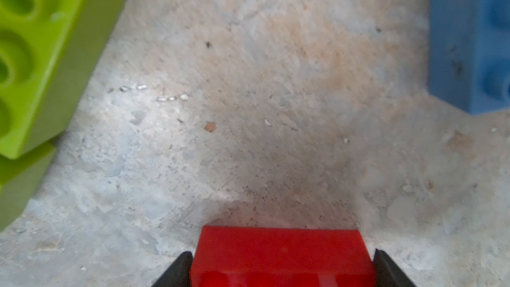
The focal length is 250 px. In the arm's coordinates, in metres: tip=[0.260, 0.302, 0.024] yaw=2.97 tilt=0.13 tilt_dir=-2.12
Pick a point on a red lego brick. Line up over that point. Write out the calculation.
Red lego brick: pixel (271, 278)
Spot straight below the gripper: (282, 260)
Gap right in the picture ≈ -0.004 m
Gap up in the picture ≈ 0.006 m (as if seen from straight overhead; perspective puts the point's pixel below the landing spot)
Picture right, in the arm's axes = (cos(yaw), sin(yaw)) = (cos(2.97), sin(2.97)) = (-0.985, 0.171)
Picture up, in the arm's axes = (-sin(yaw), cos(yaw)) = (-0.171, -0.985)
Move = gap right × picture right + gap up × picture up = -0.004 × (-0.985, 0.171) + 0.006 × (-0.171, -0.985) = (0.003, -0.007) m
Target = tip + move = (0.260, 0.302) + (0.003, -0.007) = (0.263, 0.295) m
Distance to move = √(0.003² + (-0.007)²) = 0.008 m
Lined up before the move (within 0.02 m)? 0.008 < 0.02, so yes
